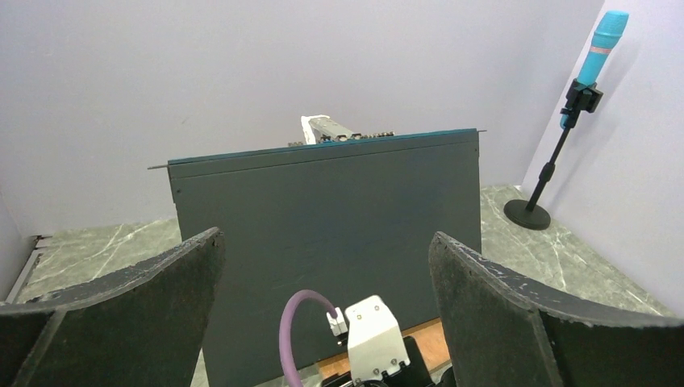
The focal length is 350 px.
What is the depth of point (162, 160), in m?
0.667
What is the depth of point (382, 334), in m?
0.326
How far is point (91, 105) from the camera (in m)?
0.582
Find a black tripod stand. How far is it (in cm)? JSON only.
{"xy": [526, 214], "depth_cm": 85.7}
